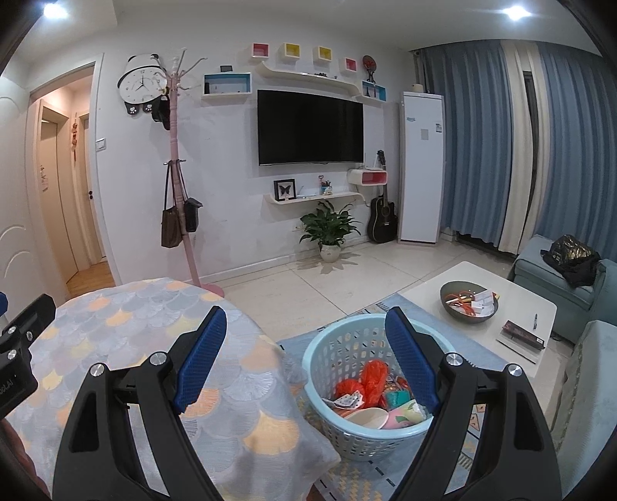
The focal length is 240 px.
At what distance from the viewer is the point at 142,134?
120.7cm

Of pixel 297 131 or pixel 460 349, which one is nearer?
pixel 460 349

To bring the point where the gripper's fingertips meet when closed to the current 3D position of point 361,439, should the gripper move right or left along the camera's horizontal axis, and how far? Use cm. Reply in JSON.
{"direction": "right", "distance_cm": 7.9}

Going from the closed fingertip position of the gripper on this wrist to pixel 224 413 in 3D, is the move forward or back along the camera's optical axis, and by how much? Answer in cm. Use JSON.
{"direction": "forward", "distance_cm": 5.5}

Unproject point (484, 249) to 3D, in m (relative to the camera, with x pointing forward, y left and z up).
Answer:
(2.166, -2.026, 0.010)

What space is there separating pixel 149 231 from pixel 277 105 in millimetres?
1359

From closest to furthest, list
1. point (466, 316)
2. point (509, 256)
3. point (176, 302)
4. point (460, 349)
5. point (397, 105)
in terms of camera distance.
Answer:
1. point (176, 302)
2. point (460, 349)
3. point (466, 316)
4. point (509, 256)
5. point (397, 105)

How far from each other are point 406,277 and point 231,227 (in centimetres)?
146.6

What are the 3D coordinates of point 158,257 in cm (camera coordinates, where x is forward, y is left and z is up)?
(154.7, 113.0, -5.2)

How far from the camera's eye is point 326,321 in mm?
1395

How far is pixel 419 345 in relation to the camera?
8.1 cm

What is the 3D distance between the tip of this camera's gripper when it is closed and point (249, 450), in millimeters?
150

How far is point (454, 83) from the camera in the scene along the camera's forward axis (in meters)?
1.789

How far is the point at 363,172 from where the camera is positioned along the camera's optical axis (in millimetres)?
2110

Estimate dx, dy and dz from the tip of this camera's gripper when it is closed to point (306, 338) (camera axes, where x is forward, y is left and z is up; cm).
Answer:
(60.7, 0.6, -24.8)

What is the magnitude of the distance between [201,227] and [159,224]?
0.336 meters

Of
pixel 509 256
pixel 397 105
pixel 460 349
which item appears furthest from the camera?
pixel 397 105

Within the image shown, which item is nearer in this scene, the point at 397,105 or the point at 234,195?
the point at 234,195

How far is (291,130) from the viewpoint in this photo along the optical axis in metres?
1.709

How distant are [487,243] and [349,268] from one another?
168.2 centimetres

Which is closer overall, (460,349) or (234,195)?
(460,349)

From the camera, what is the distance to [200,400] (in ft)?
0.639

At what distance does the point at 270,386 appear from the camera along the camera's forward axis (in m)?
0.221

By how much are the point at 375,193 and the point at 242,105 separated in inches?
63.25

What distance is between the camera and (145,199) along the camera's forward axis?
137.4 centimetres

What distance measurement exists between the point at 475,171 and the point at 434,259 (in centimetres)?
110.6

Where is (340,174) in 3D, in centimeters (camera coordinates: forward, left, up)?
(215.4, -30.7, 72.3)
